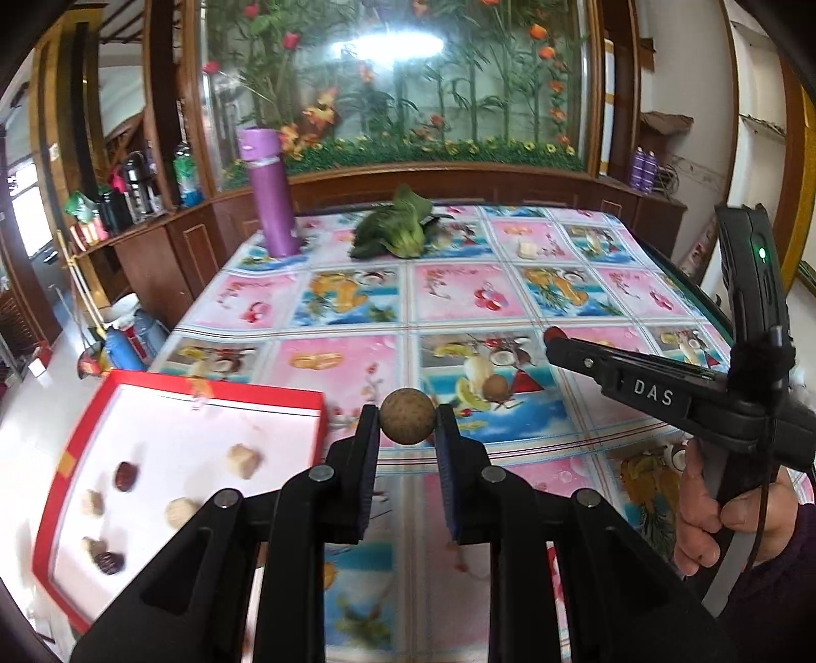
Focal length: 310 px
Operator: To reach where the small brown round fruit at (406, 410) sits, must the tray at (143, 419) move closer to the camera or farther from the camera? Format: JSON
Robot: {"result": "closer"}
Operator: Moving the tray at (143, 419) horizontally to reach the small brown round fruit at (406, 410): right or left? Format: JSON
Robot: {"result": "right"}
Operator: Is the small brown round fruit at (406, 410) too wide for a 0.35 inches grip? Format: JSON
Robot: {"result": true}
